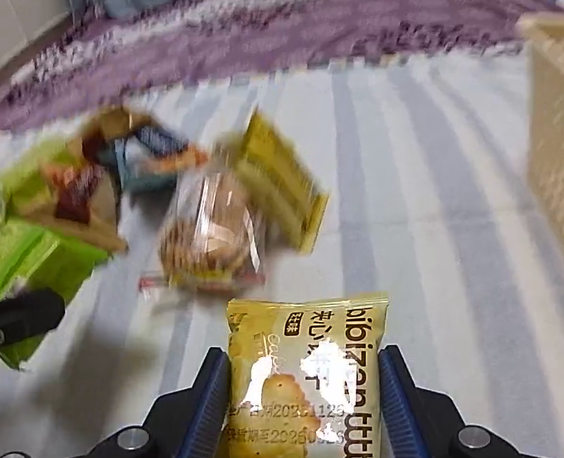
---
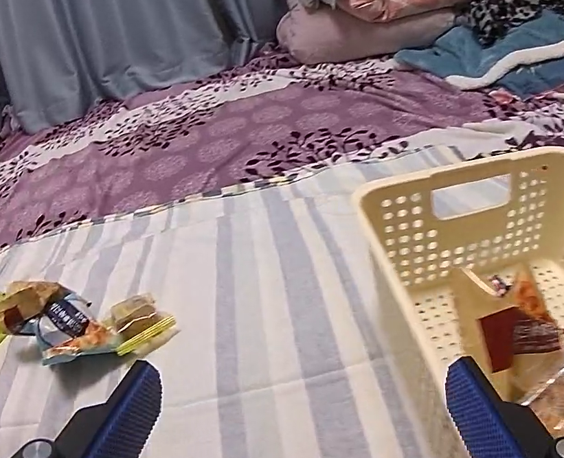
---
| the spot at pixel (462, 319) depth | 184 mm |
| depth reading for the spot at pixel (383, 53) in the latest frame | 1220 mm |
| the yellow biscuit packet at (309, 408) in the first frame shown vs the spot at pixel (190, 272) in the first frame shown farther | the spot at pixel (190, 272) in the first frame shown |
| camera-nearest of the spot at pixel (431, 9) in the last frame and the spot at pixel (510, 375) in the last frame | the spot at pixel (510, 375) in the last frame |
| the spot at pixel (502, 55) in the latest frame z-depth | 939 mm |
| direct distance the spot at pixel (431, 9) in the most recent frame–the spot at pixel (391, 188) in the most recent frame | 1134 mm |
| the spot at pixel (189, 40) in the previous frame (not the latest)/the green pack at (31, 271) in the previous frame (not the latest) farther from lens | the spot at pixel (189, 40) in the previous frame (not the latest) |
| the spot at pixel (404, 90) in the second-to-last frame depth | 401 mm |
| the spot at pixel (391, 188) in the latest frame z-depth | 278 mm |
